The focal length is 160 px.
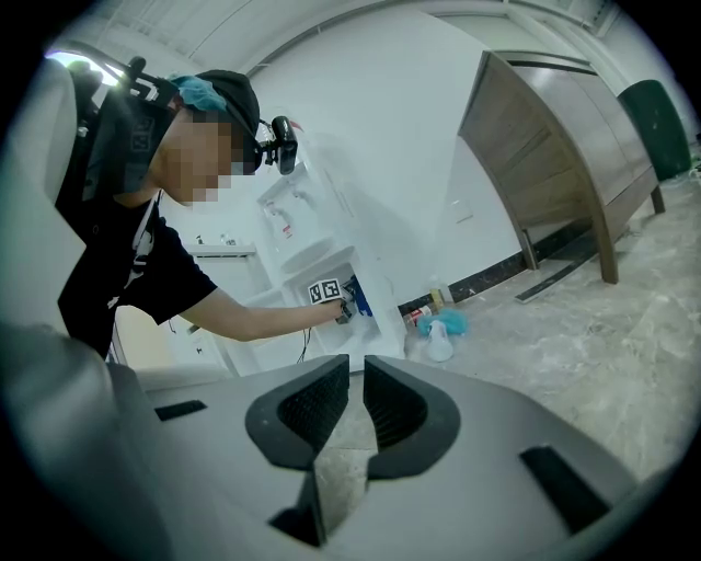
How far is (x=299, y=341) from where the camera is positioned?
1.899ft

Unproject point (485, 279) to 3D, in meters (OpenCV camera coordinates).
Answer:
(0.595, 0.016, 0.623)

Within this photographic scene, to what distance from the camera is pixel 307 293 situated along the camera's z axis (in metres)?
0.593

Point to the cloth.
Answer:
(358, 296)

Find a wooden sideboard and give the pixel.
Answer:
[560, 142]

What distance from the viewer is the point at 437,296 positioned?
0.625 meters

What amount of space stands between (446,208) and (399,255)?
0.306 meters

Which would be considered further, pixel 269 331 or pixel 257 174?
pixel 257 174

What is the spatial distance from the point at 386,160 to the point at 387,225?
338 millimetres

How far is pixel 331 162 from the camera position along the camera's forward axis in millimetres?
811

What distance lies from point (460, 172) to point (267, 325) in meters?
0.962

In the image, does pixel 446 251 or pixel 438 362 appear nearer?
pixel 438 362

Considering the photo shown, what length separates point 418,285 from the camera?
72.8cm

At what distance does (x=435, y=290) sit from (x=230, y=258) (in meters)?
1.160

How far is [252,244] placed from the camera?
1.058 metres

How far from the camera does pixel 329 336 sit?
59.7 cm

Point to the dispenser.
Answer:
[317, 247]

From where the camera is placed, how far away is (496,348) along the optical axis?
30.7 centimetres

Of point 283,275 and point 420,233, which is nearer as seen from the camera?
point 283,275

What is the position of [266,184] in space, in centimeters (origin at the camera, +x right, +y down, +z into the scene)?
(-32.5, -34.9, 54.2)
